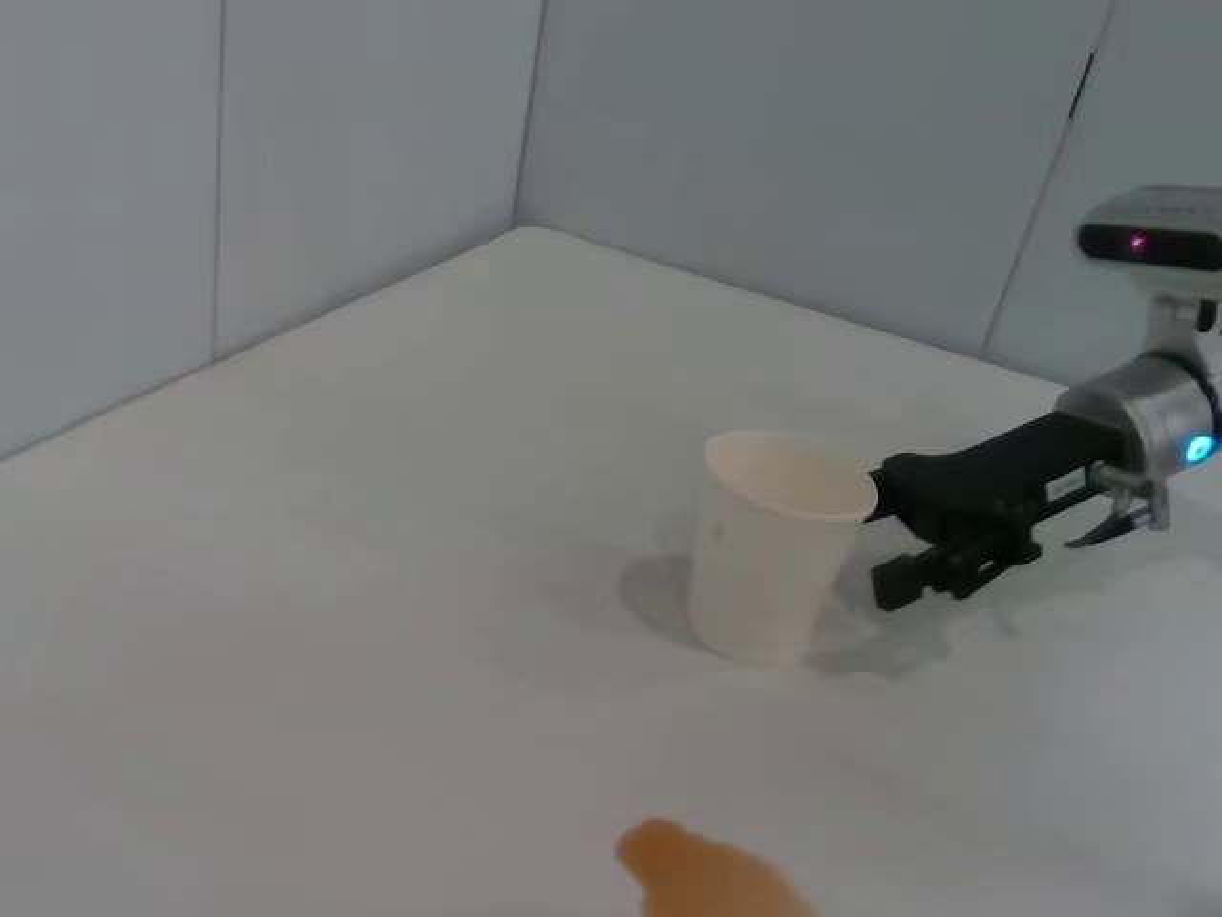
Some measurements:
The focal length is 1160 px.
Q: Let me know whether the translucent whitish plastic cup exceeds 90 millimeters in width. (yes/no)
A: No
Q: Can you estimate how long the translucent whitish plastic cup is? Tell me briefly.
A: The longest side of the translucent whitish plastic cup is approximately 99 millimeters.
